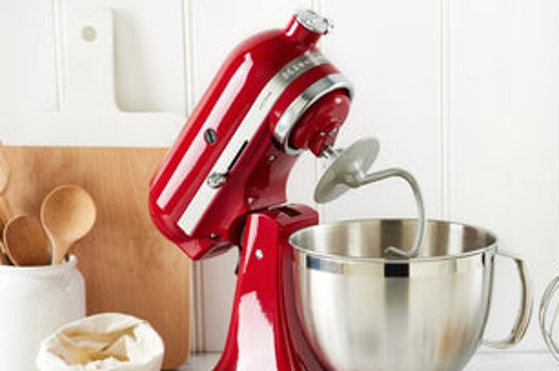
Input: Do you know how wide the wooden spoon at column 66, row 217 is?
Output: 6.2 cm.
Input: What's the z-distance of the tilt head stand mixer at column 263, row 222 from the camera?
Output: 170.5 cm.
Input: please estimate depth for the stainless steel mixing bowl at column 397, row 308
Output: 160.1 cm.
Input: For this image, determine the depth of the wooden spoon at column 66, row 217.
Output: 184.3 cm.
